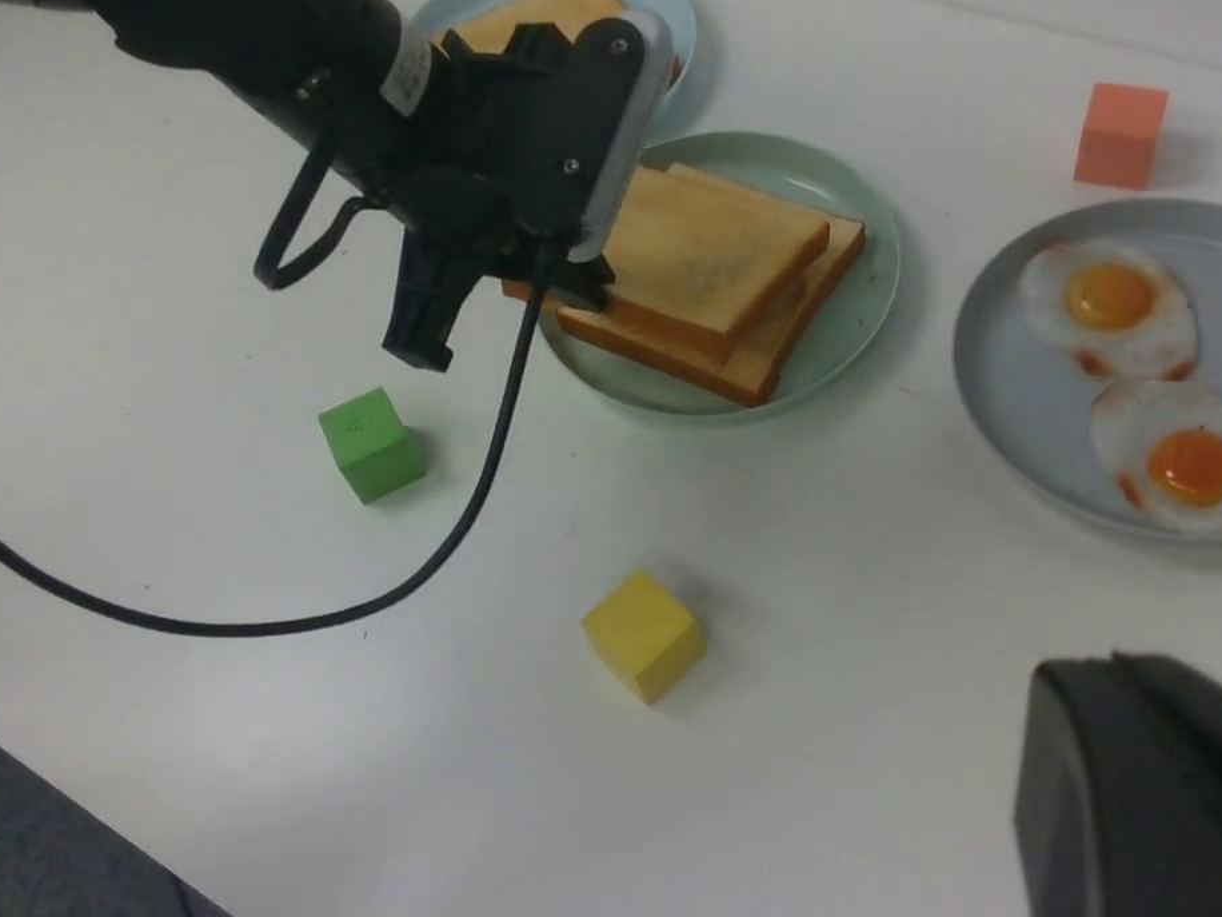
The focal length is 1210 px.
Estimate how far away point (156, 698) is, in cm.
55.5
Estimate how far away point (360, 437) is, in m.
0.571
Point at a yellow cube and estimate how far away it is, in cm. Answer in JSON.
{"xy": [645, 632], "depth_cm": 49.3}
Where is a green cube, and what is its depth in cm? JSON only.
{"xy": [378, 454], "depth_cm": 56.7}
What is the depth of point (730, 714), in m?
0.503
